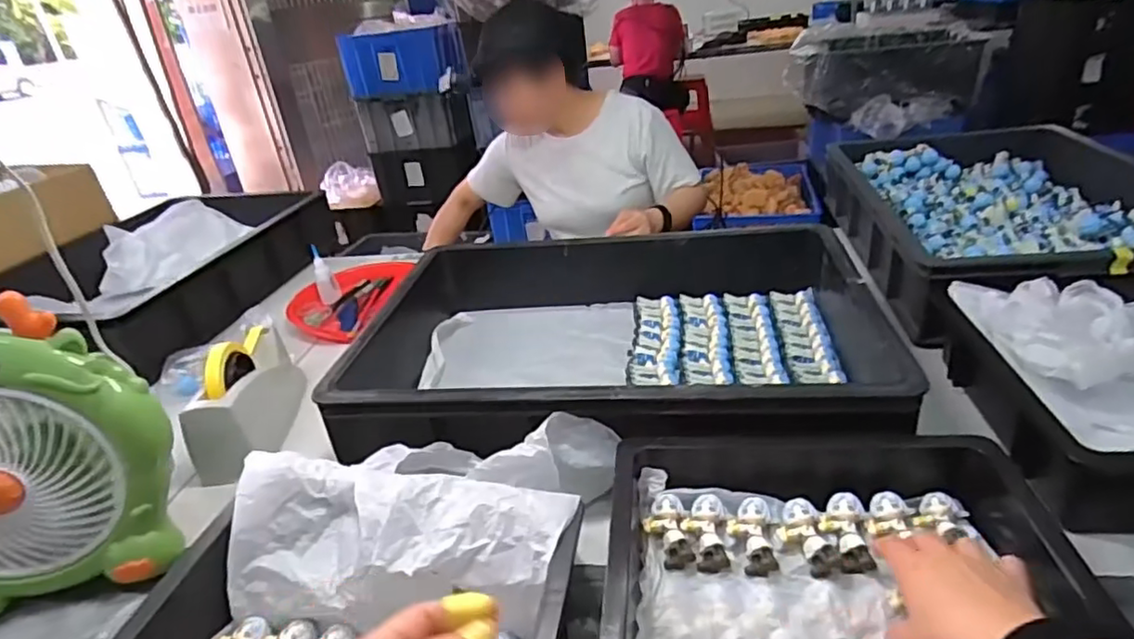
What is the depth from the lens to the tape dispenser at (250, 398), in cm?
78.1
